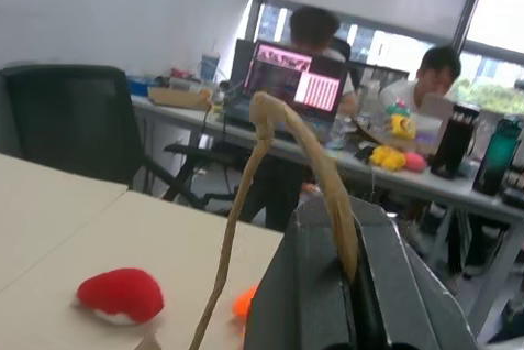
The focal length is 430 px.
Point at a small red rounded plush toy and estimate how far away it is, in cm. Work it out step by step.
Pixel: (124, 296)
Edge pixels: (77, 296), (162, 296)
Span in pixels = 162 − 77 = 85 px
Physical span ≈ 9.0 cm
Depth = focal length × physical span / span in pixels = 430 × 9.0 / 85 = 45.5 cm
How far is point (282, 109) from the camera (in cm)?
10.1
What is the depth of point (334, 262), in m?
0.067
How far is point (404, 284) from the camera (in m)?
0.064
